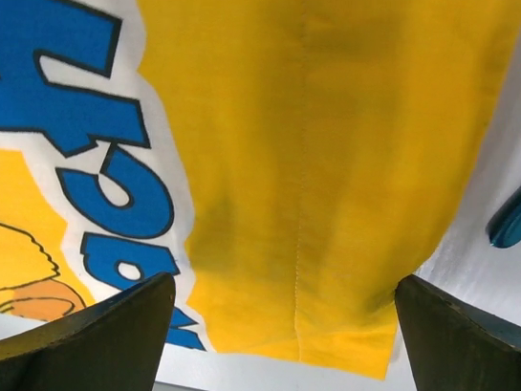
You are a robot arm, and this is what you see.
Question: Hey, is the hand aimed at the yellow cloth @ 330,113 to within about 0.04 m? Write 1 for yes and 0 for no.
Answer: 0

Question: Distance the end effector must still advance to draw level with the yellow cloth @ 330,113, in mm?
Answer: 8 mm from the fingertips.

